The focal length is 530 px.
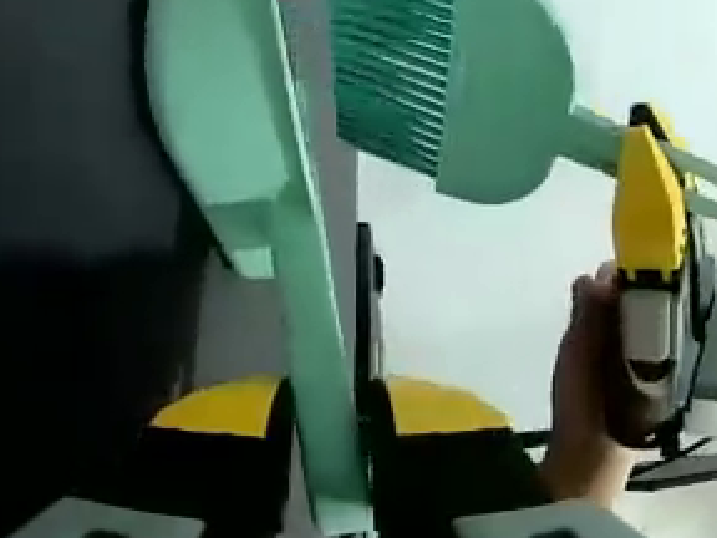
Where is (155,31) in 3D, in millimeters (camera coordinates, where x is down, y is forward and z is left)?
(-53, 105, 47)

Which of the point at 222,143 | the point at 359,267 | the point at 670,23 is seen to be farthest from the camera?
the point at 359,267

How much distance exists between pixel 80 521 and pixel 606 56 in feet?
3.086

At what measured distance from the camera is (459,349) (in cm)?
235.5

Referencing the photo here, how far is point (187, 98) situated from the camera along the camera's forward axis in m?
0.111

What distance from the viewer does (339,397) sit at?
0.375 ft

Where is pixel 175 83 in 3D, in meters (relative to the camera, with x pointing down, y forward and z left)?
(-0.041, 0.109, 0.042)

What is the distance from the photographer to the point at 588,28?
0.725 m

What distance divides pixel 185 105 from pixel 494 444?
0.316ft

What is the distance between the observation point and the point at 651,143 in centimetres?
16.6

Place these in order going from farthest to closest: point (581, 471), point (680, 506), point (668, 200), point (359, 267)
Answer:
point (680, 506), point (359, 267), point (581, 471), point (668, 200)

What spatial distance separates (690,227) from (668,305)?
0.041 m

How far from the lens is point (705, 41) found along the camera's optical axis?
28.63 inches

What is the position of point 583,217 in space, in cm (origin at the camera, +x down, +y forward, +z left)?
(-10.7, 125.8, -57.4)

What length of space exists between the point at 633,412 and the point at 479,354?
85.31 inches

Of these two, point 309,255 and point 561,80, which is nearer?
point 309,255

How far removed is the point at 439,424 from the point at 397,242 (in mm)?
1282

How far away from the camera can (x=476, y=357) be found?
7.714 ft

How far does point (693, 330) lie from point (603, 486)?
114 mm

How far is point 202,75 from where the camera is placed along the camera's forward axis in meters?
0.109

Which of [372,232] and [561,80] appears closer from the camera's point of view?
[561,80]

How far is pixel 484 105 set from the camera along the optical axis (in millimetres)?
207

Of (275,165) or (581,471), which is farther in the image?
(581,471)
